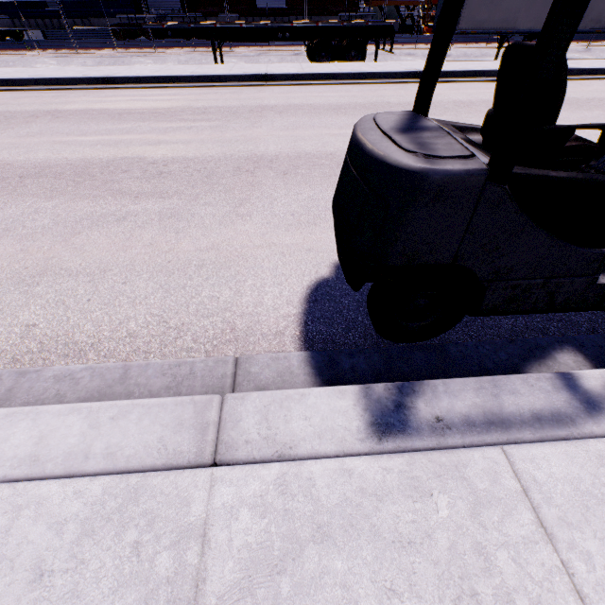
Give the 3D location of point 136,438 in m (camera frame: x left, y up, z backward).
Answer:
(0.73, -0.60, -1.34)

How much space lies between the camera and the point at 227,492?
1.20m

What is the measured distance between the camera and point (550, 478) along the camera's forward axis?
4.04 feet

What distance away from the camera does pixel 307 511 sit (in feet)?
3.79

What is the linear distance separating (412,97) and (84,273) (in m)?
9.03

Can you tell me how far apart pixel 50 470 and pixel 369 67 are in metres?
13.5

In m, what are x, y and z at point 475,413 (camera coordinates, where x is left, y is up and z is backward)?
(-0.81, -0.52, -1.41)

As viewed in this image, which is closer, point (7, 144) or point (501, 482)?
point (501, 482)

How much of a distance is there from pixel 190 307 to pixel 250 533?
1.63 m

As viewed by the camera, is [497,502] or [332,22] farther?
[332,22]

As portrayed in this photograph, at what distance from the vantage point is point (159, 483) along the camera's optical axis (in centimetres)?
123

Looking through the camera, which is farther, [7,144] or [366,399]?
[7,144]

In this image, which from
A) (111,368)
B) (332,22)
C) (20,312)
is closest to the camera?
(111,368)

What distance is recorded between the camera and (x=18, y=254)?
9.46 ft

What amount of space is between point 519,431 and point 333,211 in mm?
1571

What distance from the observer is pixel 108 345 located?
2082 mm

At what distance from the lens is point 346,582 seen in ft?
3.31

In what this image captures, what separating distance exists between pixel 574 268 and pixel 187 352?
240 centimetres

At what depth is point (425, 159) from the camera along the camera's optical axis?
4.43 feet

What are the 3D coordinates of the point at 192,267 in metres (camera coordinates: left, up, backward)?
(0.99, 0.31, -2.71)

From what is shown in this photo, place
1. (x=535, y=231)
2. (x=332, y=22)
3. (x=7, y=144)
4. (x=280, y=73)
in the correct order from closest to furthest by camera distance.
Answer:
1. (x=535, y=231)
2. (x=7, y=144)
3. (x=280, y=73)
4. (x=332, y=22)

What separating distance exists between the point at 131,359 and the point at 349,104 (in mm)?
8087

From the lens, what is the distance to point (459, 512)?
1.15 m
